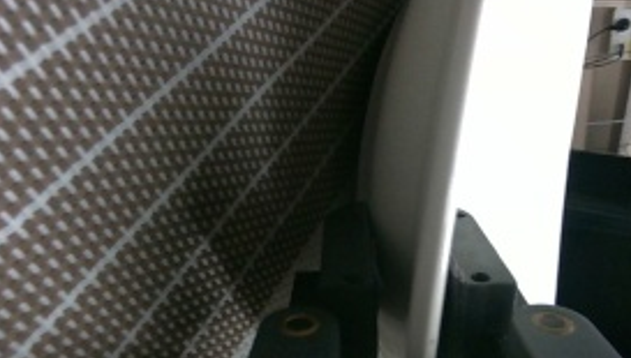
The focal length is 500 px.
Depth comparison of the point at (327, 42) and the point at (79, 197): the farther is the point at (327, 42).
Measured point to point, the point at (130, 213) and the point at (276, 88) are 38 mm apart.
Comparing the point at (123, 338) with the point at (276, 88), the nearer to the camera is the point at (123, 338).
